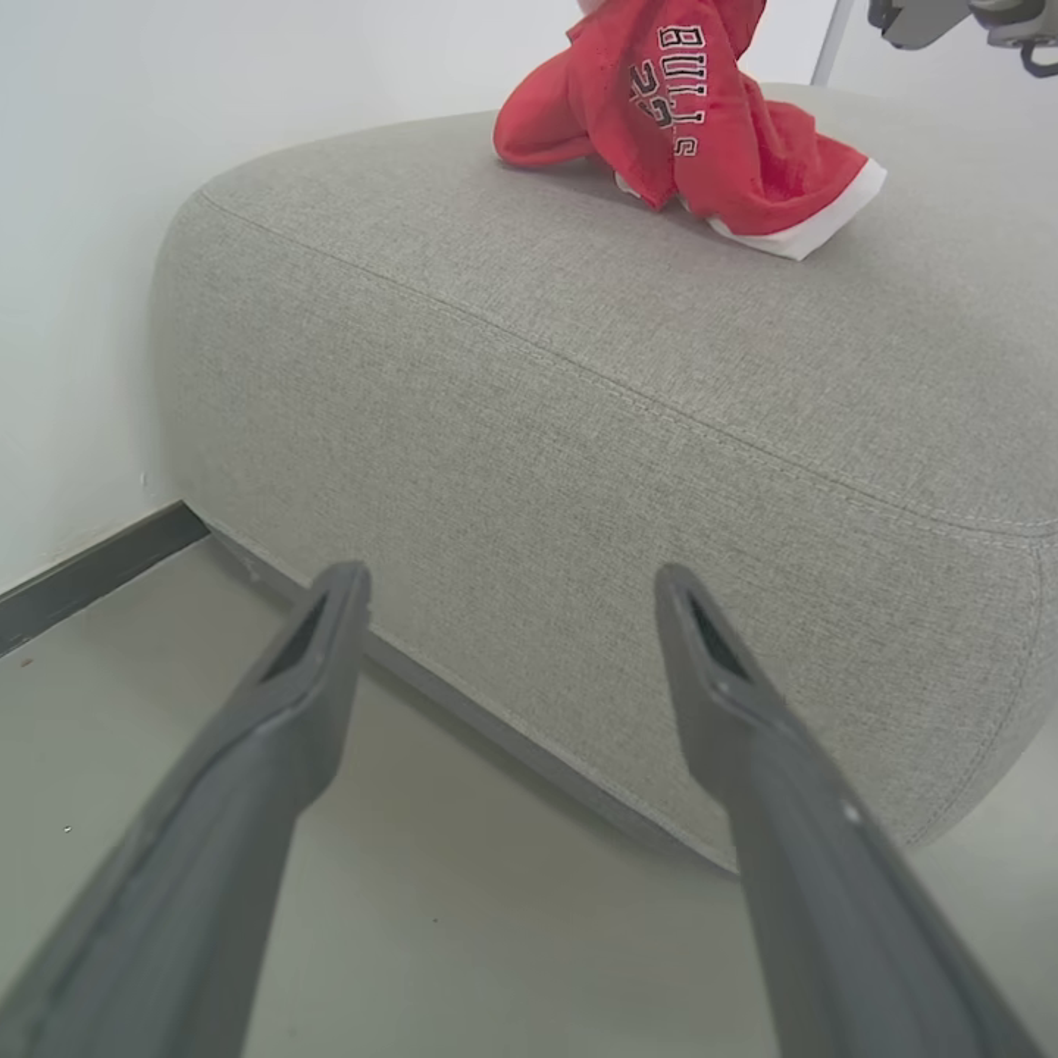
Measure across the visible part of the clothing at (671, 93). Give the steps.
Actual size ≈ 18.3 cm
Endpoints: (558, 54), (878, 165)
Size in the image = √((878 − 558)² + (165 − 54)²) = 339 px
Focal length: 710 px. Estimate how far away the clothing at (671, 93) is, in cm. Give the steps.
Depth = focal length × actual size ÷ size in the image = 710 × 18.3 ÷ 339 = 38.3 cm
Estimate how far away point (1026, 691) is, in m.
0.290
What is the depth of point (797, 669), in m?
0.299
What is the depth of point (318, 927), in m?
0.422
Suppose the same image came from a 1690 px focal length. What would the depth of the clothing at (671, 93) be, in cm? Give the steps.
Depth = focal length × actual size ÷ size in the image = 1690 × 18.3 ÷ 339 = 91.2 cm
